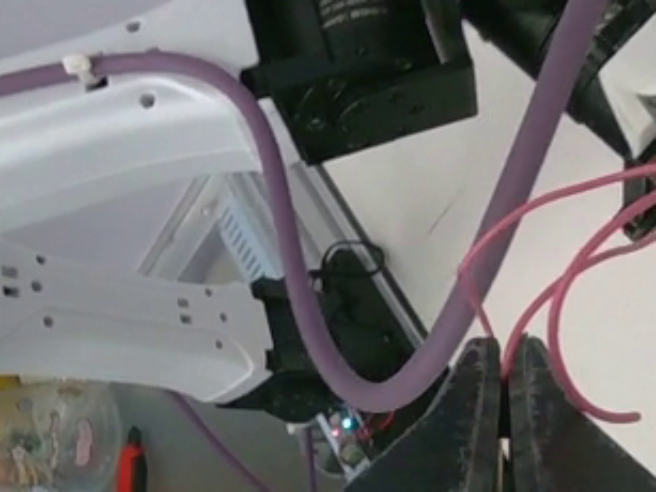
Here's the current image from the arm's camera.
1. How much farther into the scene does the point at (75, 45) lie than the point at (642, 157) in centimeters?
I'd say 6.4 cm.
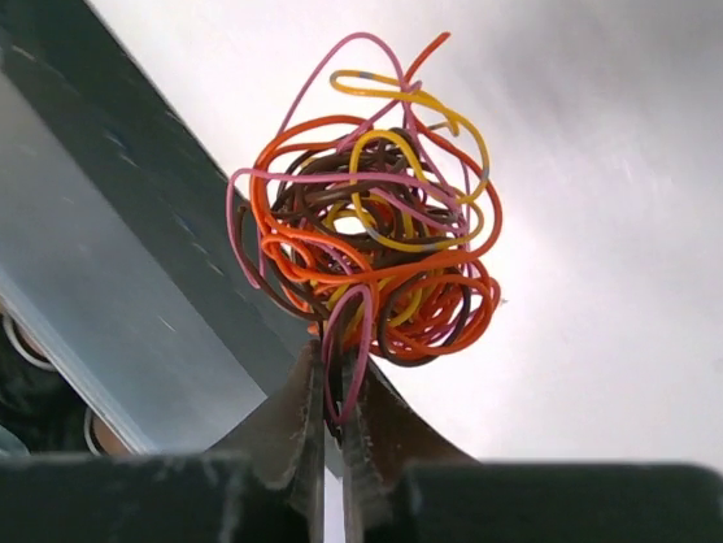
2. How much farther into the scene does the point at (139, 396) lie than the point at (279, 66) in centimeters?
I'd say 35.5 cm.
